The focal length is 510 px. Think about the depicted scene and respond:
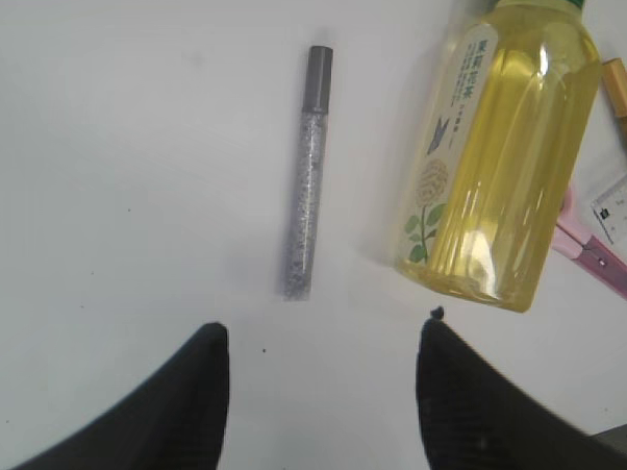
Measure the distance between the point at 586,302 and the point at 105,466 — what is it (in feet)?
1.024

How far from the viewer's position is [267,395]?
0.910ft

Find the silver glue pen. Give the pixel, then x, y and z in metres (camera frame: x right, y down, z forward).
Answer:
(305, 179), at (-0.004, -0.028, 0.256)

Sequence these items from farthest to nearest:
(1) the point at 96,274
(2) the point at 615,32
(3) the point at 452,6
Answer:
1. (2) the point at 615,32
2. (3) the point at 452,6
3. (1) the point at 96,274

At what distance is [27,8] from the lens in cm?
23.0

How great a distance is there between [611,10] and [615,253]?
140mm

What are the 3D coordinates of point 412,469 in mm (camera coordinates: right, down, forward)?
(58, 135, 302)

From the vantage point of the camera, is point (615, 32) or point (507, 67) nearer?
point (507, 67)

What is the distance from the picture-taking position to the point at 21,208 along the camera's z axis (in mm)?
240

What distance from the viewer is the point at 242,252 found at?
26.4 centimetres

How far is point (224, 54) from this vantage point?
0.250 m

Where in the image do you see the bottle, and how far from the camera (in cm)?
[491, 168], 23.0 cm

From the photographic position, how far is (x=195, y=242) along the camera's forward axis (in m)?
0.259

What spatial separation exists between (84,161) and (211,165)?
0.192 feet

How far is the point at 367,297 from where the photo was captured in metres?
0.283

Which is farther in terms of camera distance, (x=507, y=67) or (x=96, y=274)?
(x=96, y=274)

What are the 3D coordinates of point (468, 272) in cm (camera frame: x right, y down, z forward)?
(7.0, 1.7, 23.3)

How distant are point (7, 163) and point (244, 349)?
144 mm

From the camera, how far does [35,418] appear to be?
0.254 m
